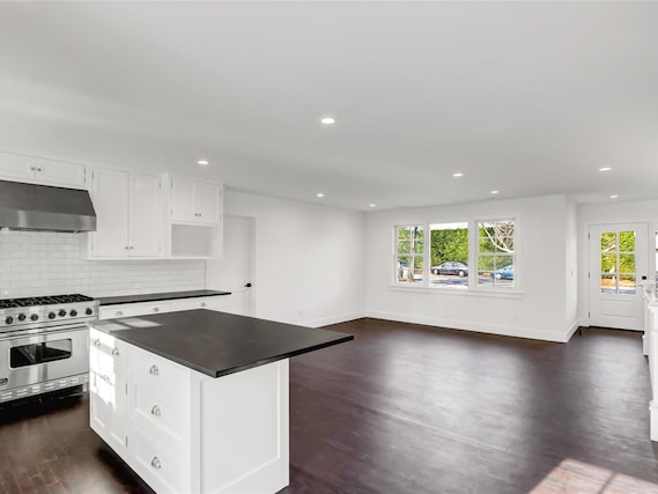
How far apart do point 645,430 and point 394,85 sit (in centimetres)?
331

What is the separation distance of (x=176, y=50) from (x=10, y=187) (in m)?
2.90

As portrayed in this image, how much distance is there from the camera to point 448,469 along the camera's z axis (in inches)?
101

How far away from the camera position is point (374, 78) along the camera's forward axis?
7.26 feet

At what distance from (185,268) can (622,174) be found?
575cm

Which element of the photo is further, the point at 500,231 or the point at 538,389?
the point at 500,231

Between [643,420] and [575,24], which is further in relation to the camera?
[643,420]

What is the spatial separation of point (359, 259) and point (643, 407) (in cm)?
576

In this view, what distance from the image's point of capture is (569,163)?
4123mm

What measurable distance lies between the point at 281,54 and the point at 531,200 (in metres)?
5.88

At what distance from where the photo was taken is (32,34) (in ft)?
6.05

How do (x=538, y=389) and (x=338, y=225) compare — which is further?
(x=338, y=225)

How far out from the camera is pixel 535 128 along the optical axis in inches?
119

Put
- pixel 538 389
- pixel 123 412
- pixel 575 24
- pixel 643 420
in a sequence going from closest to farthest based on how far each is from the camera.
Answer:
1. pixel 575 24
2. pixel 123 412
3. pixel 643 420
4. pixel 538 389

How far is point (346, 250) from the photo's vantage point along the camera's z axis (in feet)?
27.4

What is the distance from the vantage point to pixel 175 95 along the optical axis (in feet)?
8.24

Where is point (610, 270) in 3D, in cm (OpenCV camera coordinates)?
(527, 43, 721)

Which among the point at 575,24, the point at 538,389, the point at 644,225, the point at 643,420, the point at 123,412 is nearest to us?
the point at 575,24

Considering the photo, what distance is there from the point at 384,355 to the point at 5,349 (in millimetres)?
4142

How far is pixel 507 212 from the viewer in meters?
6.80

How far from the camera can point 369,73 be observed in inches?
85.0

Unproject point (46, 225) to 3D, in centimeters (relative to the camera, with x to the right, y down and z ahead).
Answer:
(-268, -21, 383)

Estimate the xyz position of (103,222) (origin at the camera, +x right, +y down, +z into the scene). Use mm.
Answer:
(-2497, -269, 4449)
